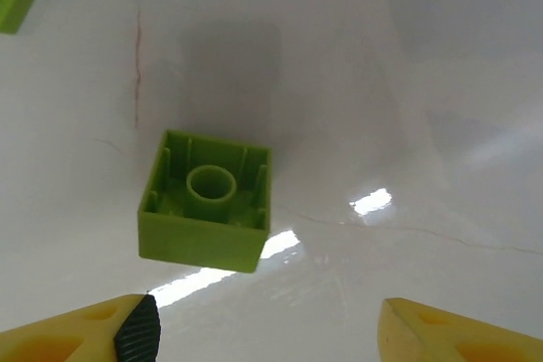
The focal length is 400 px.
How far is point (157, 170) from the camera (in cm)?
10.1
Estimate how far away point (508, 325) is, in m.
0.151
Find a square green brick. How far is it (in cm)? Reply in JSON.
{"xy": [205, 208], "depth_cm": 9.9}
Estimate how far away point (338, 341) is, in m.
0.147
